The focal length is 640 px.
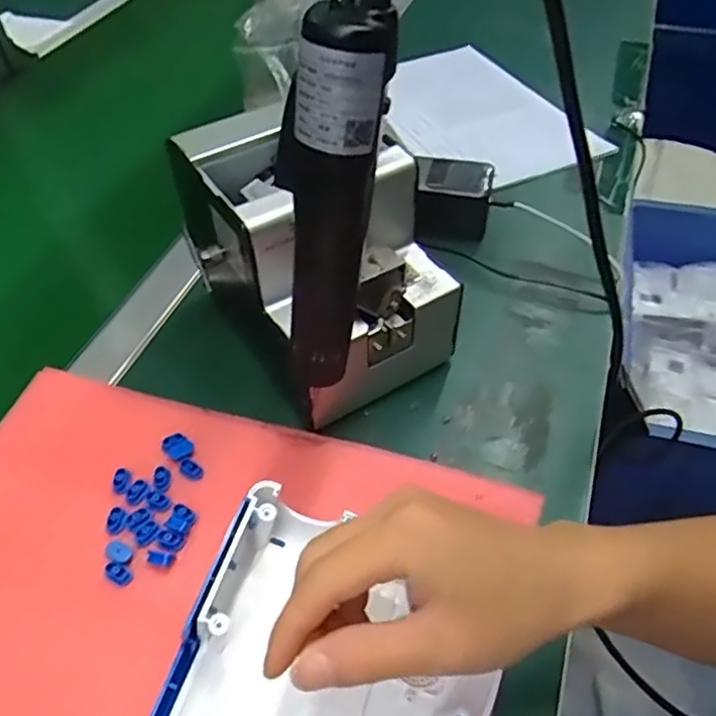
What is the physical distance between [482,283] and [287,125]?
319mm

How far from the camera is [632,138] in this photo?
2.336 feet

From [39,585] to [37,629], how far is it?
0.96 inches

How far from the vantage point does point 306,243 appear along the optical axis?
314 mm

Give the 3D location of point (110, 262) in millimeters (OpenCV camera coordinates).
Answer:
(-437, -168, 1132)

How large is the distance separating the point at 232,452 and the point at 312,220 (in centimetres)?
18.8

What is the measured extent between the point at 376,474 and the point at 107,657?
0.183 metres

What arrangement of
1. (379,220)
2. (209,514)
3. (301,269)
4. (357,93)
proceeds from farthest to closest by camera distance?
1. (379,220)
2. (209,514)
3. (301,269)
4. (357,93)

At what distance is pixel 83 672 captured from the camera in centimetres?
34.4

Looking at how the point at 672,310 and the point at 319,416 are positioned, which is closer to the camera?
the point at 319,416

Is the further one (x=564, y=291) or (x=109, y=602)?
(x=564, y=291)

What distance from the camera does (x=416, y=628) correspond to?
232 mm

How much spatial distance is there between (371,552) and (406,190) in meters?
0.261

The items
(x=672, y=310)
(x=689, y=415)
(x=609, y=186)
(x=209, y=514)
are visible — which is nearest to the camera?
(x=209, y=514)

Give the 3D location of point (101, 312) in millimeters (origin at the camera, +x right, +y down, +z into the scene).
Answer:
(-485, -87, 1211)

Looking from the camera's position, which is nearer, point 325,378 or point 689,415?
point 325,378

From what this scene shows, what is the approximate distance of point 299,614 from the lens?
0.783 ft

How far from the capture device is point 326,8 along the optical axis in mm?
239

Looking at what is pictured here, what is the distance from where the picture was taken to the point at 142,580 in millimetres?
371

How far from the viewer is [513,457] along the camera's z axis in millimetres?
429

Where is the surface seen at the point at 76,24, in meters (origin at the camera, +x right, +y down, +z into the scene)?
(-0.438, -0.518, 0.995)

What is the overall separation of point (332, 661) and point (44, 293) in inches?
44.76

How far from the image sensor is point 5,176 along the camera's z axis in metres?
1.019
